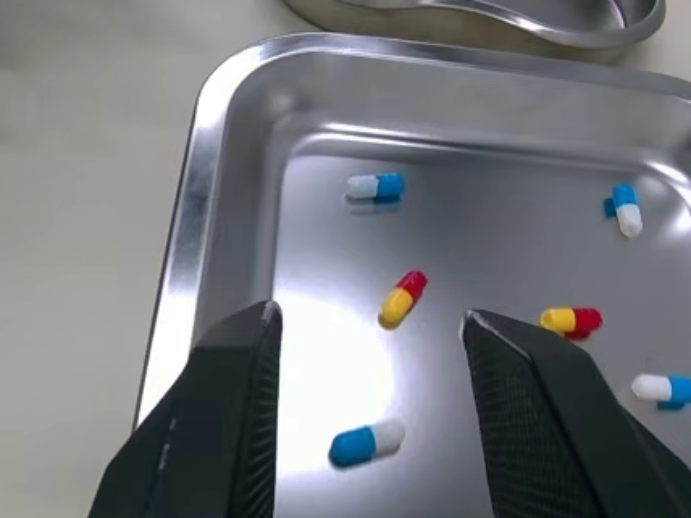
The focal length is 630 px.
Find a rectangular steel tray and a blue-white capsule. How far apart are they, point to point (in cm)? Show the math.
Rectangular steel tray: at (509, 146), depth ≈ 23.7 cm
Blue-white capsule: at (373, 186), depth ≈ 22.5 cm
Gap in the image plane ≈ 5.5 cm
Depth gap = 23.7 − 22.5 = 1.2 cm
Distance = √(gap in the image plane² + depth gap²) = √(5.5² + 1.2²) = 5.6 cm
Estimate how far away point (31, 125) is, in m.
0.222
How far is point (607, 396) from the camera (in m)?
0.069
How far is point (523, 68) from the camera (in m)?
0.232
